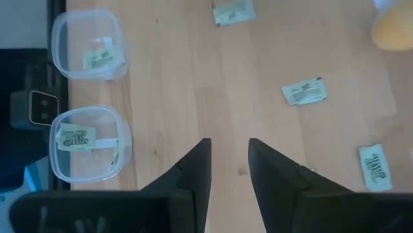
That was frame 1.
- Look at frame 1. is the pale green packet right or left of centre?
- Left
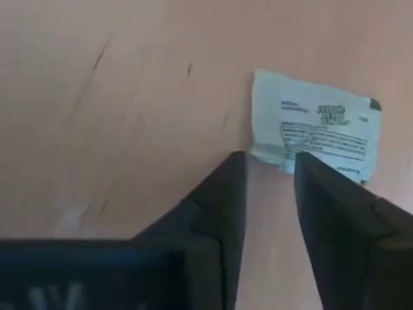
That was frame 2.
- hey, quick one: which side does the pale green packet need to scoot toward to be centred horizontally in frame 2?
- Left
